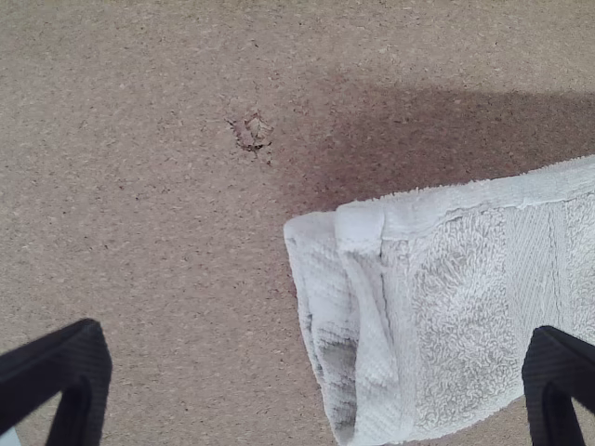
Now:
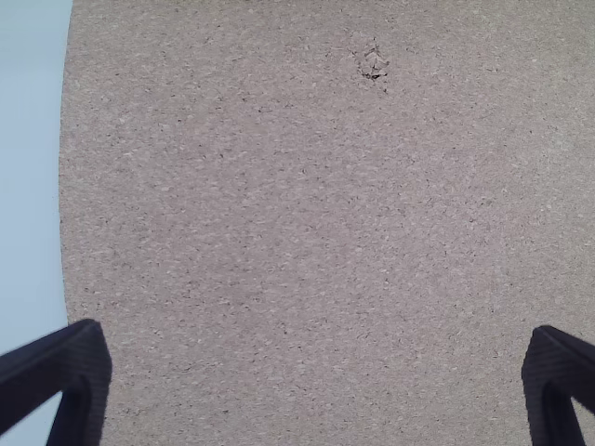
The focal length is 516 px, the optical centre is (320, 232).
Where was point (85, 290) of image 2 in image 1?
hidden
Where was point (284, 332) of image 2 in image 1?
[185, 409]
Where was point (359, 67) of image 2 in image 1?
[238, 139]
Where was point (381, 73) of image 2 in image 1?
[264, 143]
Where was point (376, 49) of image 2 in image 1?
[258, 114]
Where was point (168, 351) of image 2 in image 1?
hidden
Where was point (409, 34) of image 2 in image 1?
[297, 91]
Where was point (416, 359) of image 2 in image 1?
[320, 430]
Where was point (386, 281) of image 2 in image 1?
[281, 361]
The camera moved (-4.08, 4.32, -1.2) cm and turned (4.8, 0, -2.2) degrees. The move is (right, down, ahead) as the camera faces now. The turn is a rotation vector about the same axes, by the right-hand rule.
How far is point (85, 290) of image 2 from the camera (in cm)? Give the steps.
Same point in image 1: hidden, so can't triangulate
Depth by eye ≈ 17.3 cm
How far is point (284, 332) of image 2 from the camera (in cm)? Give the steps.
Same point in image 1: (185, 409)
Lens distortion: too large to triangulate
Depth by eye ≈ 18.5 cm
